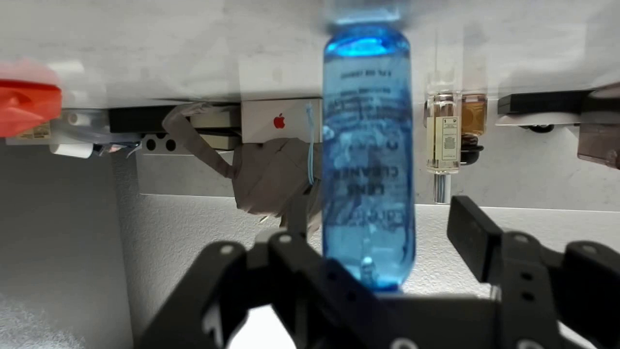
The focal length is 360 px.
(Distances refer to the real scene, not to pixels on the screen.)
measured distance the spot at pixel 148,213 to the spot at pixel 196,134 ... 16.6 in
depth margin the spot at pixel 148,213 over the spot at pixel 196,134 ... 13.5 in
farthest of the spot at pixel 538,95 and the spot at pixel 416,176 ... the spot at pixel 416,176
